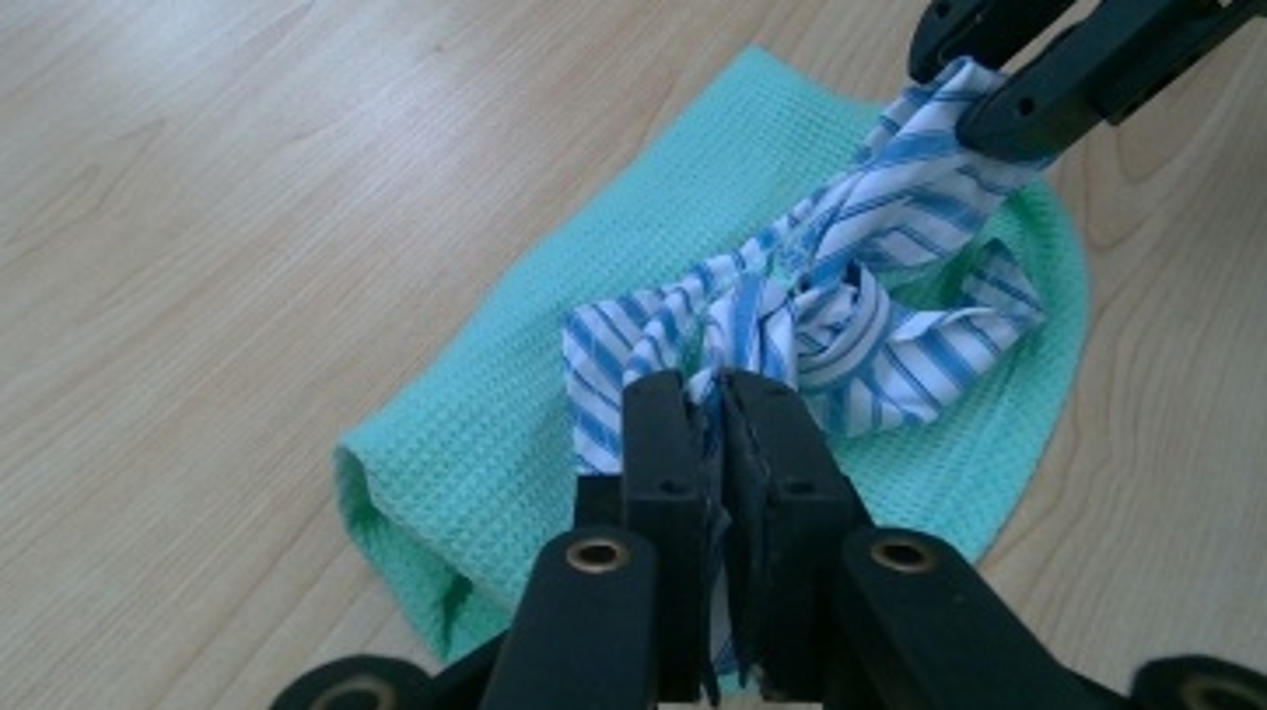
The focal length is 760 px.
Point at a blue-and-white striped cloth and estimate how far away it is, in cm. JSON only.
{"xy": [778, 313], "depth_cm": 12.6}
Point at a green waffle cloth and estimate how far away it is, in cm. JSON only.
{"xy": [456, 480], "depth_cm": 14.9}
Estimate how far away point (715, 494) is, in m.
0.097
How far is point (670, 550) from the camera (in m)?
0.079
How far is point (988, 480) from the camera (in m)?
0.162
